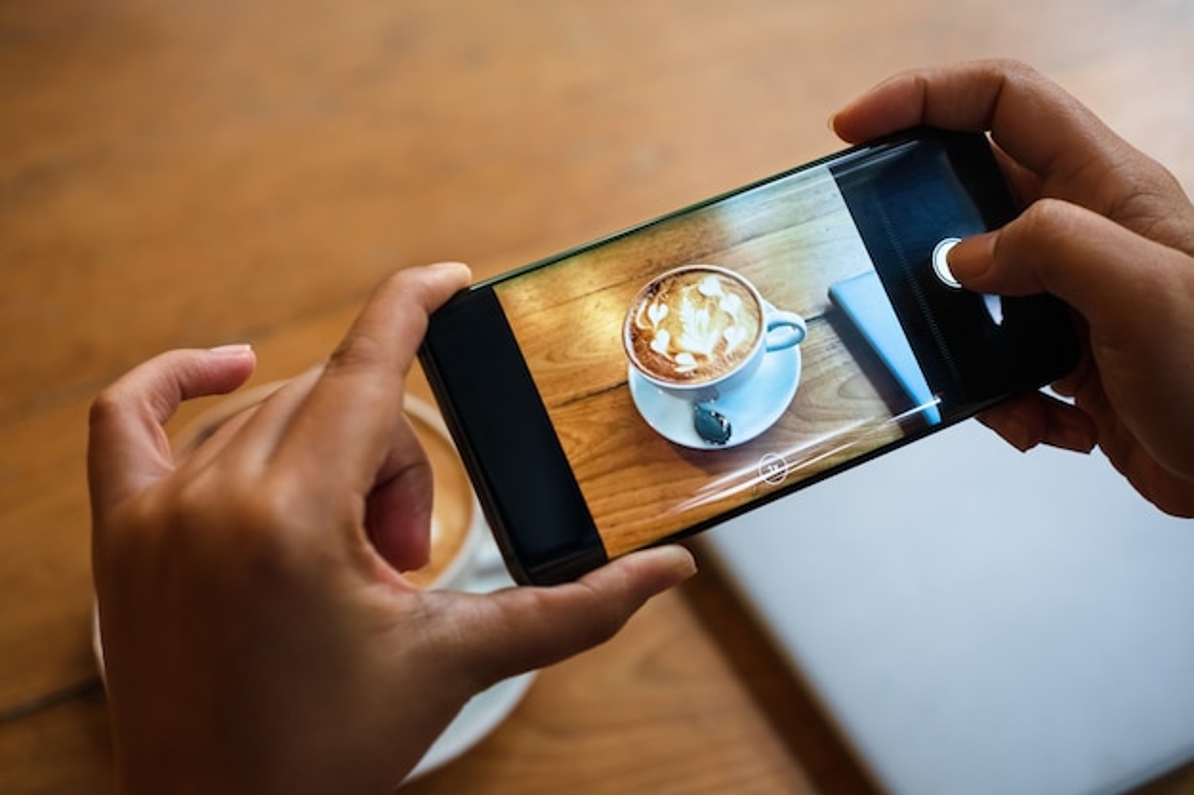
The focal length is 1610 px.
> Is the spot at 342,98 nearer to the camera than the smartphone, or the other way round?
smartphone
> depth of the spot at 559,502
(in centimetres) Number only.
37.6
> The spot at 166,607 — depth (centimetres)? Number only.
34.1
> Please compute the straight-line distance between the smartphone located at 735,353 and the spot at 342,98. (in centimetres) Number only.
18.9
> How far is the spot at 1109,281 from where the picture was taken (centimetres)? Number only.
36.2
> How far is the spot at 559,502 to the spot at 1109,281 (centimetres)? Number only.
13.4
